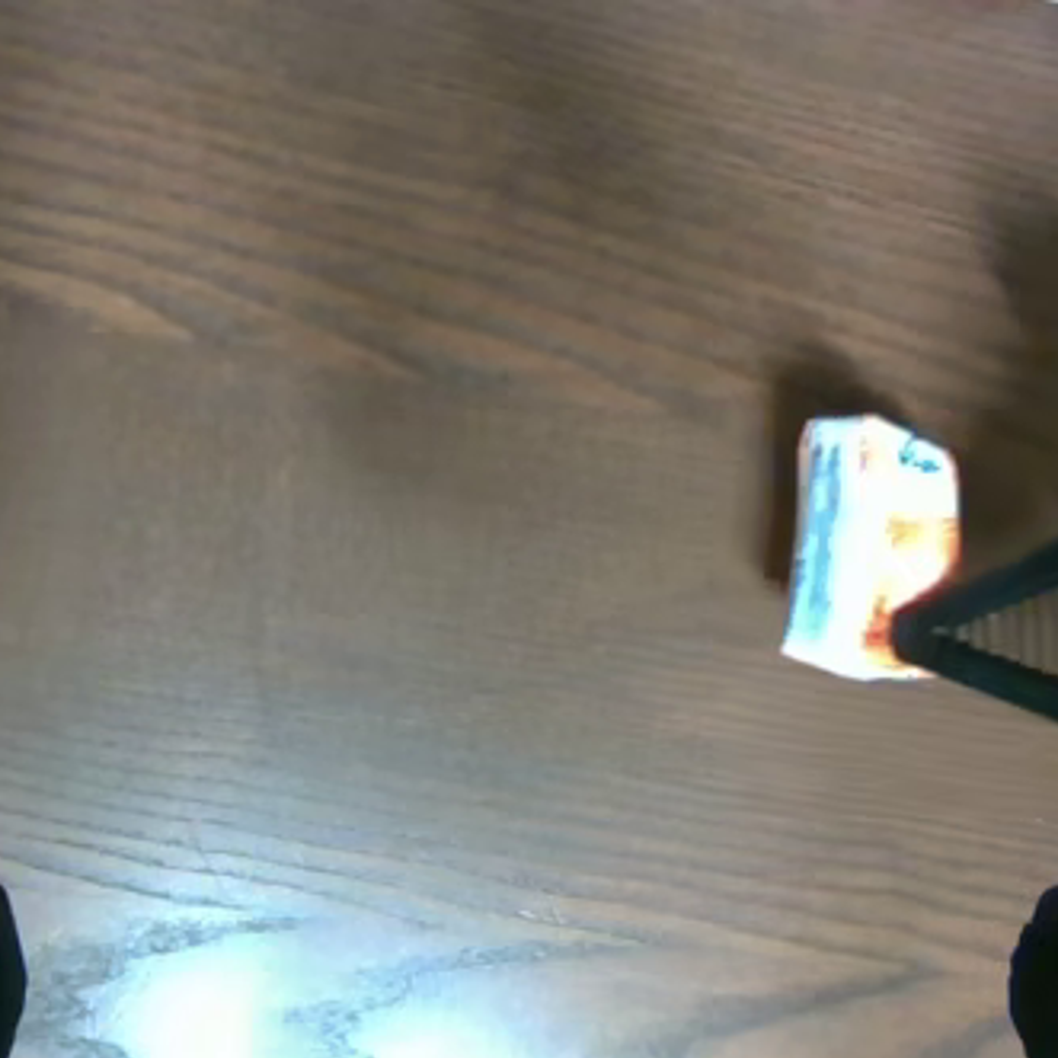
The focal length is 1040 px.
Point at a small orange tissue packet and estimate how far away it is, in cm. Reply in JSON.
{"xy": [874, 544], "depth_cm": 32.2}
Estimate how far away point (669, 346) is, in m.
0.364
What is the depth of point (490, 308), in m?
0.356
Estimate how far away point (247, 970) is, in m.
0.333
